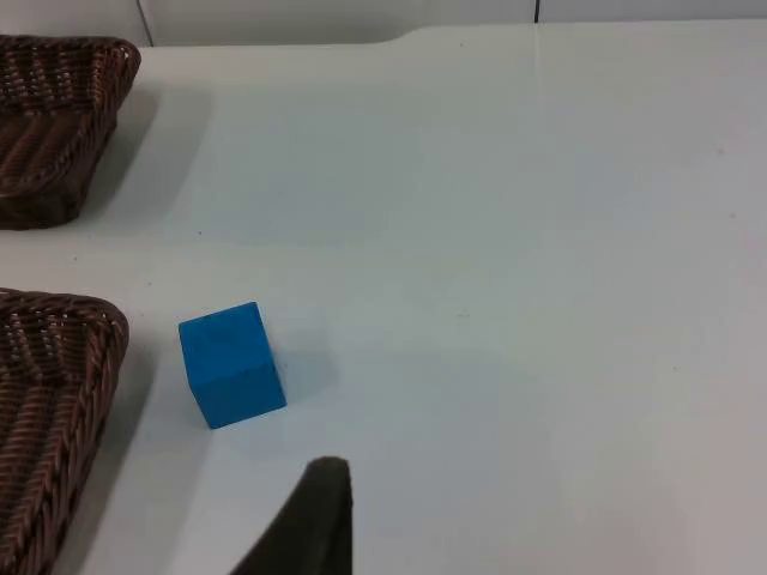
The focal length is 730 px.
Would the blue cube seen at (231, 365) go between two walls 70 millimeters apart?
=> yes
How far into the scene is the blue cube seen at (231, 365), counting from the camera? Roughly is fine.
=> 417 millimeters
